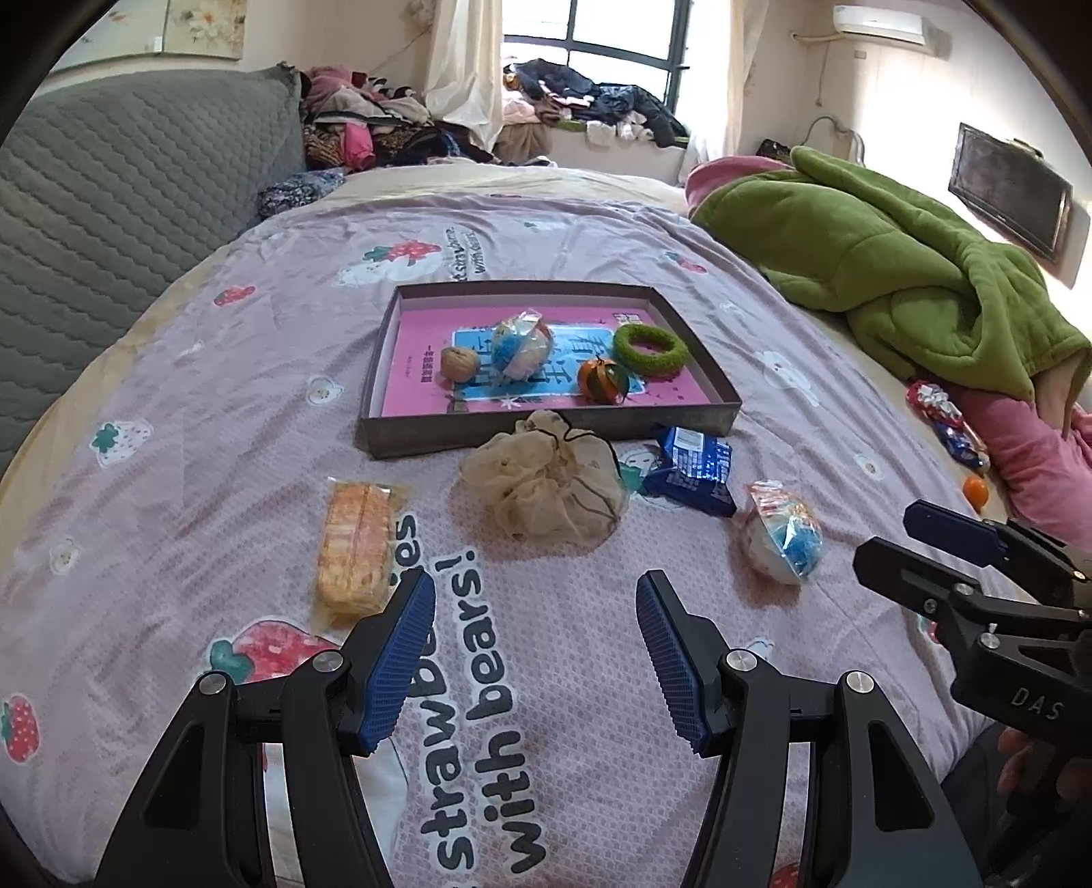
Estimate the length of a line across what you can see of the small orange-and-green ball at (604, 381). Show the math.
Physical size: about 4.2 cm
Edges: (576, 380), (629, 382)
Apparent size = sqrt((629 - 576)^2 + (382 - 380)^2) = 53 px
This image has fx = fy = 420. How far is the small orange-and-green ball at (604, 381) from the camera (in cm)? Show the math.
Depth = focal length * physical size / apparent size = 420 * 4.2 / 53 = 33.3 cm
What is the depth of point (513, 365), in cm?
32.1
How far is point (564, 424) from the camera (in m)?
0.255
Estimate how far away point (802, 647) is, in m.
0.197
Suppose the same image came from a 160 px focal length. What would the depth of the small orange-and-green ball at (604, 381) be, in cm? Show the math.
Depth = focal length * physical size / apparent size = 160 * 4.2 / 53 = 12.7 cm
